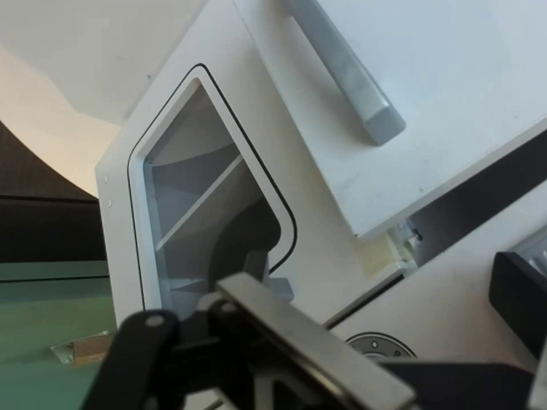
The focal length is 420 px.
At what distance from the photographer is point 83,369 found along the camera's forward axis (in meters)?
1.774

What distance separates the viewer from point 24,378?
165.1 cm

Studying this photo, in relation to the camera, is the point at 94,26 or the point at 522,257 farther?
the point at 94,26

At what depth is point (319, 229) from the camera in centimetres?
24.2

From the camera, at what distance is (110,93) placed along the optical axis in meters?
0.494

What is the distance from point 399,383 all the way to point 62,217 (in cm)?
183.9

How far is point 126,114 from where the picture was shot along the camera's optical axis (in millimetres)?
522

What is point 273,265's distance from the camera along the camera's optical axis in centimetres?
26.3

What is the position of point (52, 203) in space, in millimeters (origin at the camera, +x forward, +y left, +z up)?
(1639, 830, 5)

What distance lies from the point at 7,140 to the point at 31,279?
0.474 metres

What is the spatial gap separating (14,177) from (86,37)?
127.5 centimetres

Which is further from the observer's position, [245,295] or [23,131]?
[23,131]

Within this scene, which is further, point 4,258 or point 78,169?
point 4,258

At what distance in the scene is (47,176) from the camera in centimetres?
154.5

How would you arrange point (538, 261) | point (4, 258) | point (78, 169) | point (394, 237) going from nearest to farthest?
1. point (538, 261)
2. point (394, 237)
3. point (78, 169)
4. point (4, 258)

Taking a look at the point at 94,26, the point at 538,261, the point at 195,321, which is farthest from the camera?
the point at 94,26

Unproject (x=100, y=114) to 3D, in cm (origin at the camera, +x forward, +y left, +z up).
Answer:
(51.1, 20.3, 10.8)

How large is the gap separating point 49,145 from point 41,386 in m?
1.506

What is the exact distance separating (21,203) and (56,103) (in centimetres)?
129.7

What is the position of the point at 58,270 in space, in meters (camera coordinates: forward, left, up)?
(1.574, 0.774, -0.237)

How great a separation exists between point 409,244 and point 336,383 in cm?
14.1

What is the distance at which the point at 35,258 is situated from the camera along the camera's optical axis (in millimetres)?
1782

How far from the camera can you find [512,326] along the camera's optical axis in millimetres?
141
